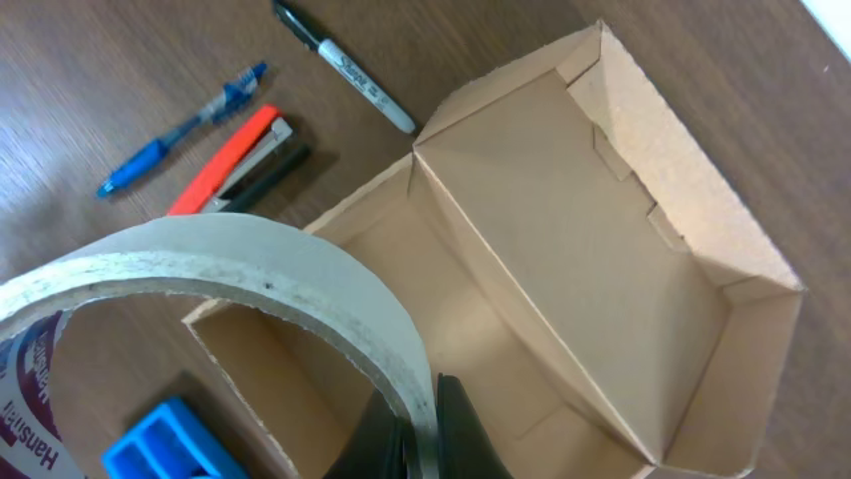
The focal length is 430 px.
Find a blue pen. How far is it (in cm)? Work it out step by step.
Location: (234, 97)
Edges: (101, 197), (265, 70)
Apparent span = sqrt((265 - 101)^2 + (197 - 70)^2) = 207 px
Actual span: about 14.2 cm
Distance = focal length * actual span / apparent span = 430 * 14.2 / 207 = 29.5 cm
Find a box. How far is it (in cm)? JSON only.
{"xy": [563, 241], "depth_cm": 22.2}
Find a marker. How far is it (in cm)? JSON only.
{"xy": [321, 44], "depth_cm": 30.1}
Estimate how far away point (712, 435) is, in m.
0.201
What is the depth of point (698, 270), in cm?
25.6
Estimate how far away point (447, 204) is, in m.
0.225
